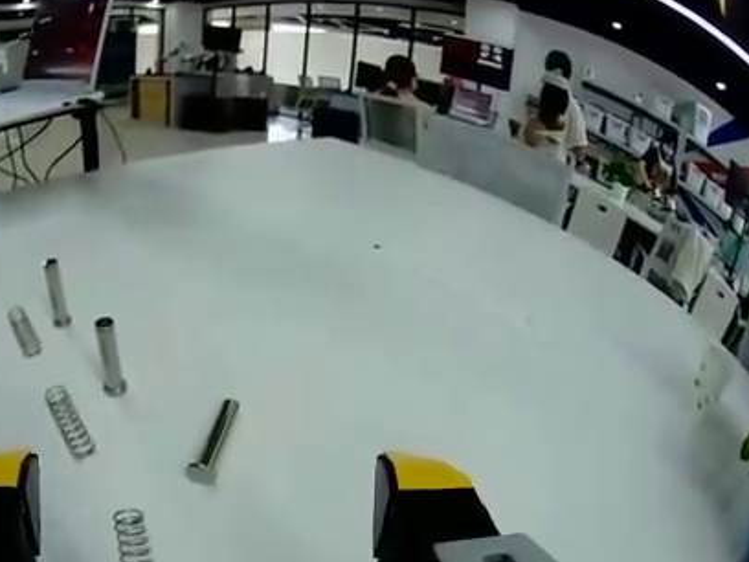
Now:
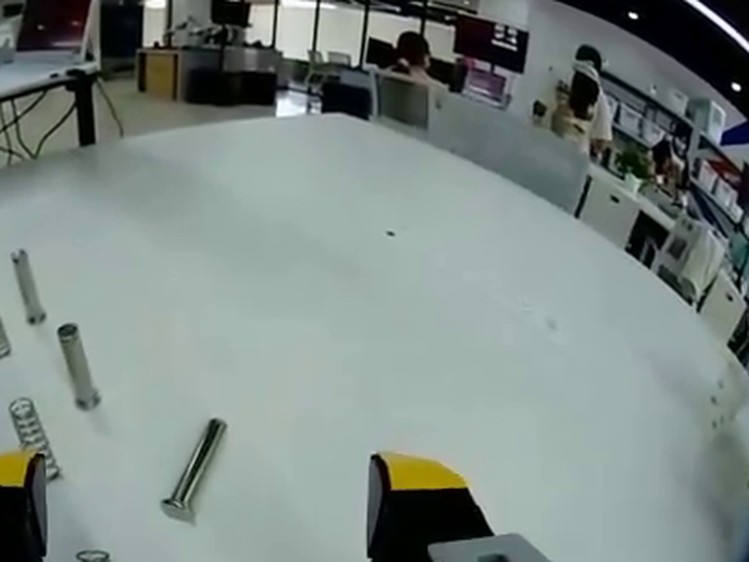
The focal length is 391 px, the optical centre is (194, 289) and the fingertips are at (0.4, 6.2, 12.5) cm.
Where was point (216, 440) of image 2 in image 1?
[230, 417]
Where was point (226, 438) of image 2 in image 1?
[239, 415]
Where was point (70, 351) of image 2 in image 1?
[105, 341]
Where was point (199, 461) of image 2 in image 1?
[216, 434]
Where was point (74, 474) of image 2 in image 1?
[106, 449]
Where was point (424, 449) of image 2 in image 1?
[425, 445]
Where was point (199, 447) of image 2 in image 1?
[215, 422]
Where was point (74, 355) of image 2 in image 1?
[108, 345]
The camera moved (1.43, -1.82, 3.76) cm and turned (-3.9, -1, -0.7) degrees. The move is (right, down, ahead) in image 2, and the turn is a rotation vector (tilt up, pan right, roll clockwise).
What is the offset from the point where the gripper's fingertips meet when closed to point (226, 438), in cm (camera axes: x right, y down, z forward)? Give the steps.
Match in image 1: (239, 415)
Lens distortion: small
With the camera's turn undone = (239, 415) rotated by (3.9, 1, 0.7) degrees = (244, 387)
Parallax in y = 387 - 438 = -51 px
Pixels from centre = 387 - 289 = 98 px
Depth = (focal length * move down - pixels from centre * move ahead) / parallax = (391 * (-1.82) - 98 * 3.76) / (-51) = (-711.62 - 368.48) / (-51) = -1080.1 / (-51) = 21.2 cm
Right of the camera: about 1.8 cm
Down from the camera: about 8.5 cm
Offset = (right, down, depth) - fingertips = (1.8, 8.5, 21.2) - (0.4, 6.2, 12.5) = (1.4, 2.3, 8.7) cm
Between the fingers? no
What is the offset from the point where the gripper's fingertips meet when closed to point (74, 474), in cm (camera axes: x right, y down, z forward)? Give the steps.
Match in image 1: (106, 449)
Lens distortion: too large to triangulate
Depth by eye: about 18.2 cm
Right of the camera: about -6.3 cm
Down from the camera: about 9.8 cm
Offset = (right, down, depth) - fingertips = (-6.3, 9.8, 18.2) - (0.4, 6.2, 12.5) = (-6.7, 3.6, 5.7) cm
Between the fingers? no
